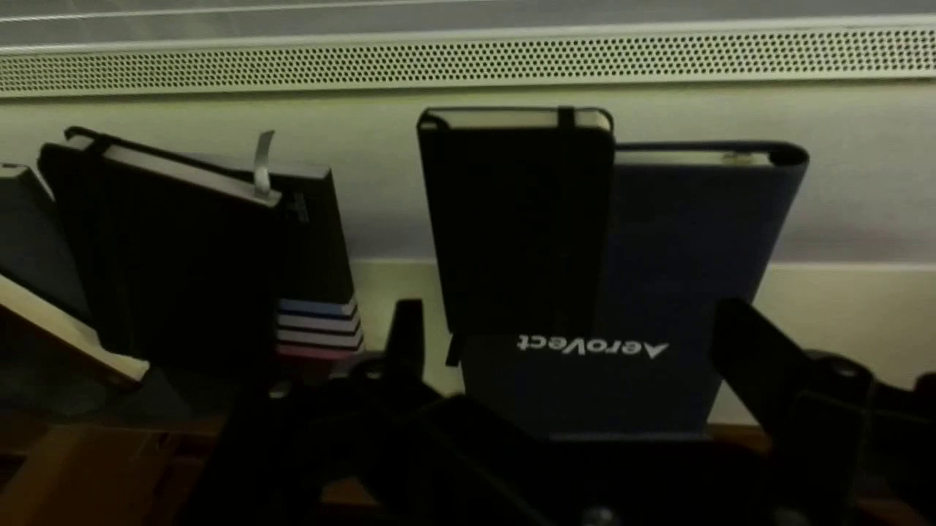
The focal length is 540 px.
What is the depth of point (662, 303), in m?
0.247
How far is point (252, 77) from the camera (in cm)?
40.5
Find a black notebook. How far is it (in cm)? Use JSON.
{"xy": [518, 161], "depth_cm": 18.6}
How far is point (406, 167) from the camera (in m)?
0.342
